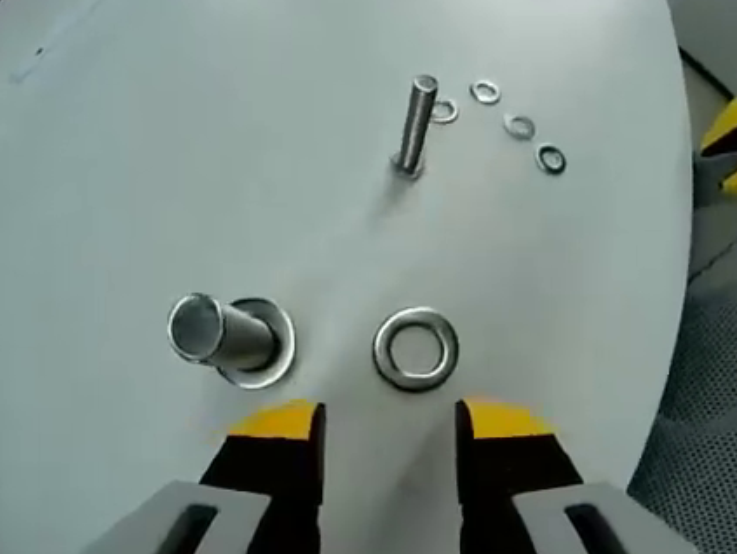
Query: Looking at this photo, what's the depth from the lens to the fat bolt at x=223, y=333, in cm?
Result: Estimated at 8.9 centimeters.
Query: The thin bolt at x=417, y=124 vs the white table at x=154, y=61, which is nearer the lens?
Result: Pretty sure it's the thin bolt.
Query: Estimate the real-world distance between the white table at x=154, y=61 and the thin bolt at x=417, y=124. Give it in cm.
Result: approx 20.8 centimeters
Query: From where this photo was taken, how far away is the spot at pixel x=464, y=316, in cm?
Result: That's 16.0 centimeters.
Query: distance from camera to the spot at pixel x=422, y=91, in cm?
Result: Its depth is about 11.8 centimeters.
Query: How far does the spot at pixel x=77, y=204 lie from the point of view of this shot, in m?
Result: The spot at pixel x=77, y=204 sits about 0.170 meters away.
